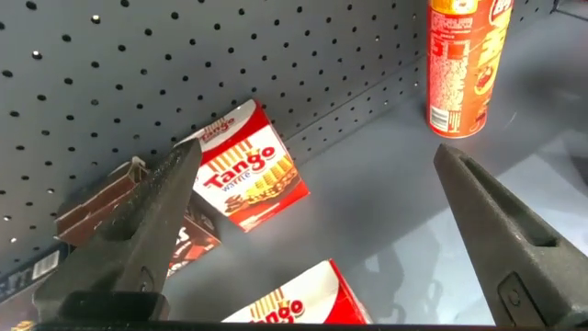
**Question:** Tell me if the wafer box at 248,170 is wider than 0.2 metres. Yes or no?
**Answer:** No

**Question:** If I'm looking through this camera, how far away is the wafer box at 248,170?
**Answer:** It's roughly 0.319 metres from the lens.

